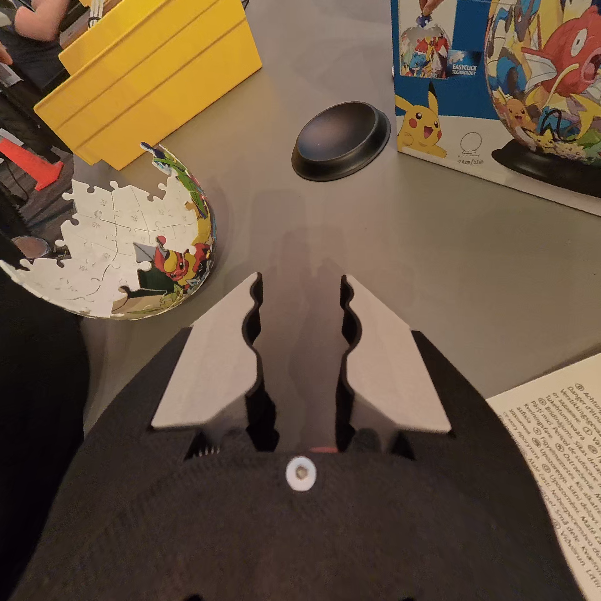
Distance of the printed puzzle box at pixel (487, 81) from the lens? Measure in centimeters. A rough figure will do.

I'd say 13 cm.

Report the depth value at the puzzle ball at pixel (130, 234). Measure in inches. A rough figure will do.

Approximately 9 in.

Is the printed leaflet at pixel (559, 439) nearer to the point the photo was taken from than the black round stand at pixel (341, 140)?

Yes.

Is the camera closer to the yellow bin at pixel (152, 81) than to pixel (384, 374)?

No.

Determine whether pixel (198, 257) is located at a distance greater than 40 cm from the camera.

No.

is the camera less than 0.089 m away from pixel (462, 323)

No.

